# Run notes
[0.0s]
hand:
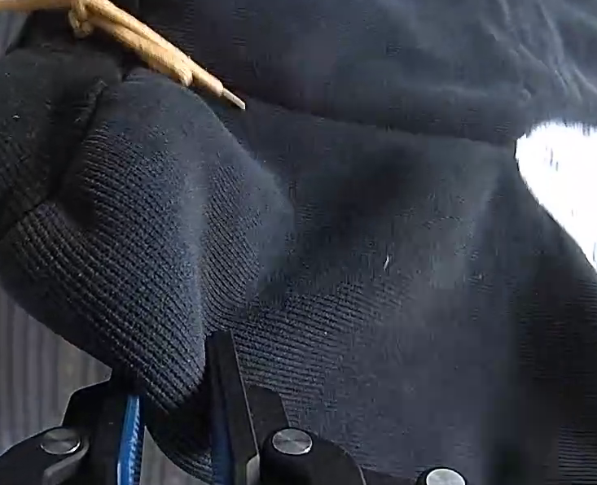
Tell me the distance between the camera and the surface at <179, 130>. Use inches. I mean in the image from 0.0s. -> 4.6 inches
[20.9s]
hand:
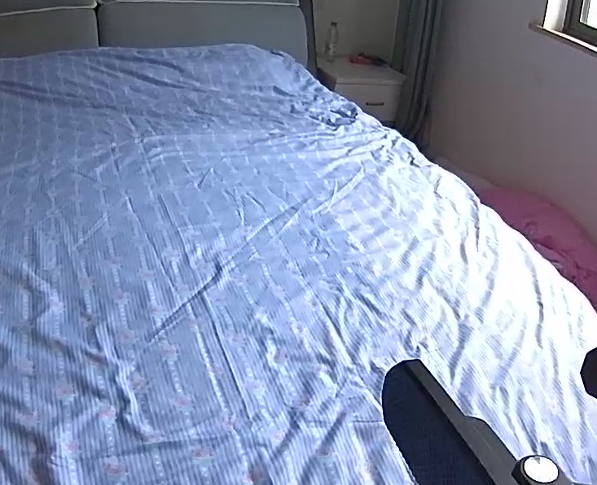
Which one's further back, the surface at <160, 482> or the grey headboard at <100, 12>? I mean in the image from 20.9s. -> the grey headboard at <100, 12>
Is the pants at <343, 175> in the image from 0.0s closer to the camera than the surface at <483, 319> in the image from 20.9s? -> yes
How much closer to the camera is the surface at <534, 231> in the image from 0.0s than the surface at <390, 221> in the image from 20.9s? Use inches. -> 34.5 inches
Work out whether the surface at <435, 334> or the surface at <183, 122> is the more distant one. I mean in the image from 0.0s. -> the surface at <435, 334>
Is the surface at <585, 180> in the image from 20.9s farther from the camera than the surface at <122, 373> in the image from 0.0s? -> yes
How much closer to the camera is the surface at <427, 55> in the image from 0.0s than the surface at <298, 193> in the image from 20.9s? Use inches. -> 36.8 inches
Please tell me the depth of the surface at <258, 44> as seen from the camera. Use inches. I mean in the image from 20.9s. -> 79.7 inches
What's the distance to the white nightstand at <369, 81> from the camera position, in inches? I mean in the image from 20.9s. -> 96.2 inches
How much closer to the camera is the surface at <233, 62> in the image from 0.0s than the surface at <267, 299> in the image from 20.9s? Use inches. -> 26.2 inches
